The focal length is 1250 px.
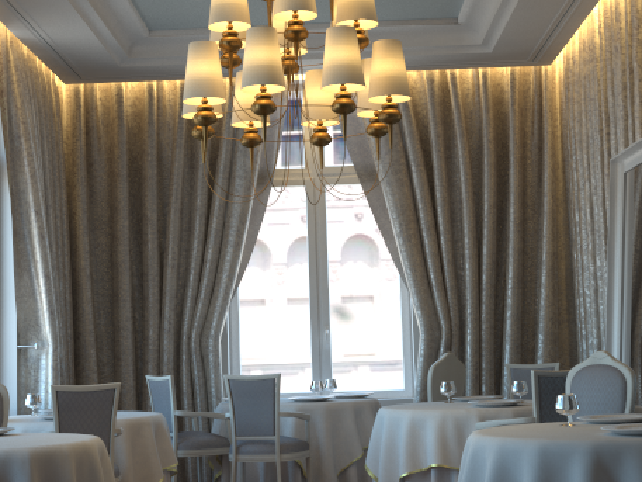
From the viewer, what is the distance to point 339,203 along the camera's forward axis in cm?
1943

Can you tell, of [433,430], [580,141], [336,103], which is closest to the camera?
[336,103]

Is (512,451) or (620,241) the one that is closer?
(512,451)

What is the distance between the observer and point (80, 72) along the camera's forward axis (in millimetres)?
12107

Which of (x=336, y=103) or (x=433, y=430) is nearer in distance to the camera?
(x=336, y=103)

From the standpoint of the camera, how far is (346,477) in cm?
1081

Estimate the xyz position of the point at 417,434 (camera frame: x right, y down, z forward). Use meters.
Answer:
(0.70, 1.39, 9.06)

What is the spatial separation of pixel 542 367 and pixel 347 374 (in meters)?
8.34

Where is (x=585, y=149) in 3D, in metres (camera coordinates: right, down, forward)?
(2.43, -0.84, 11.51)

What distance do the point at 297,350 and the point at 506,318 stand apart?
730cm

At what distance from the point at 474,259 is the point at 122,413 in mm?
4210

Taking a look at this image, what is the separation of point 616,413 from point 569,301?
18.0ft

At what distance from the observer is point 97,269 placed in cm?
1269

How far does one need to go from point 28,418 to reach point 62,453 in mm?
2981

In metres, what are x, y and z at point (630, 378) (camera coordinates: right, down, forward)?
(1.83, 0.82, 7.49)

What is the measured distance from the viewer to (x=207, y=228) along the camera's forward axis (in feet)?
41.6

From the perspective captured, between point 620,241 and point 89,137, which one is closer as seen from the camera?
point 620,241

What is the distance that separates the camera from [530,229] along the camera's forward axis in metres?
12.7

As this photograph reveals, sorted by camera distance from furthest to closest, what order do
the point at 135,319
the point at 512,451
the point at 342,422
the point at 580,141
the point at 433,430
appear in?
the point at 135,319
the point at 580,141
the point at 342,422
the point at 433,430
the point at 512,451

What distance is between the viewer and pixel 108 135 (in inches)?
503

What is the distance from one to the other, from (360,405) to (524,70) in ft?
13.3

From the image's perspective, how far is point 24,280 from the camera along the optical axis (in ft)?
36.7

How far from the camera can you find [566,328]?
41.3ft
